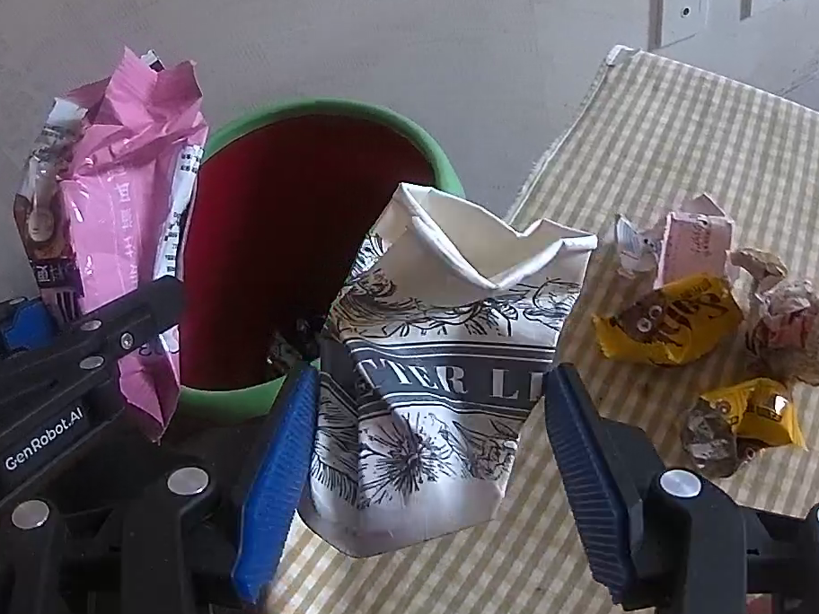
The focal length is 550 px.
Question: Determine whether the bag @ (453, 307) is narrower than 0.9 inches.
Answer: no

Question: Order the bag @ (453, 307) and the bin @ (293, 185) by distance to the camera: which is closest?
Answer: Should be the bag.

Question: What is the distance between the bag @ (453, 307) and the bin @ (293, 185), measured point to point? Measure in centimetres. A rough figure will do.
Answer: My estimate is 35 centimetres.

